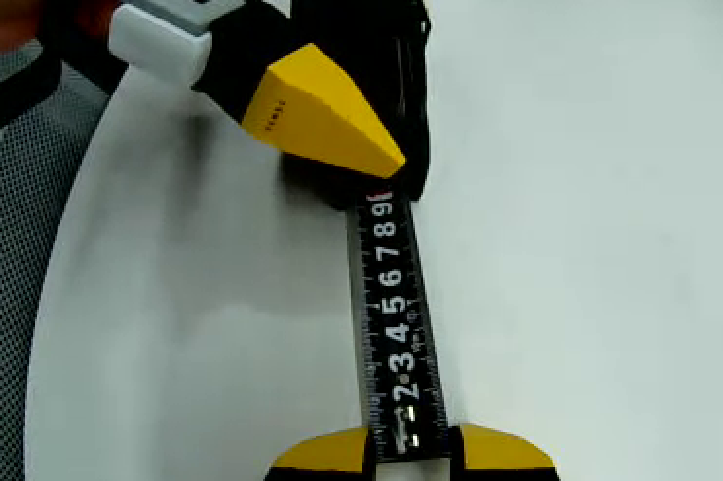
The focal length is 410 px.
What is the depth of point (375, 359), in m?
0.117
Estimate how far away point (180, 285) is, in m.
0.161
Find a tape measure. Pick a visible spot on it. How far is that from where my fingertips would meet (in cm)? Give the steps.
Where the fingertips would meet: pixel (425, 410), depth ≈ 12.5 cm
Tape measure: pixel (406, 417), depth ≈ 10.8 cm
Forward = object depth - fingertip depth = 10.8 - 12.5 = -1.7 cm
Right of the fingertips ≈ -0.6 cm
Down from the fingertips ≈ -0.7 cm
Straight-line distance = √(forward² + right² + down²) = √((-1.7)² + (-0.6)² + (-0.7)²) = 1.9 cm
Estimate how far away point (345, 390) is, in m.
0.135
